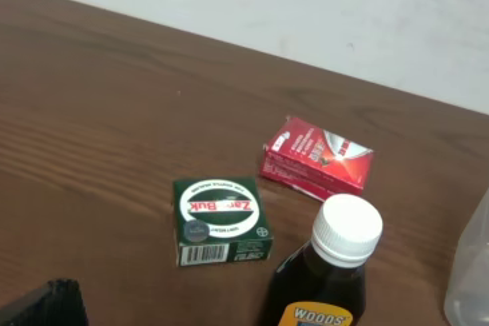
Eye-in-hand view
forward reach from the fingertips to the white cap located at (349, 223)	8.9 centimeters
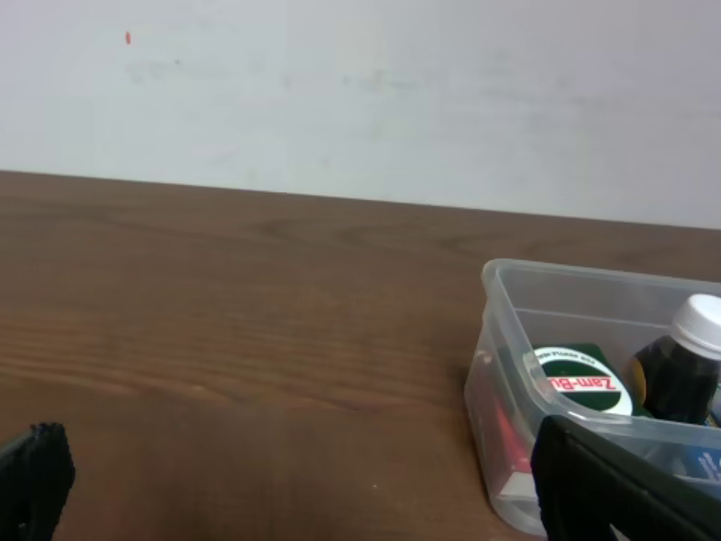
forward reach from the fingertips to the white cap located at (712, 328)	12.8 centimeters
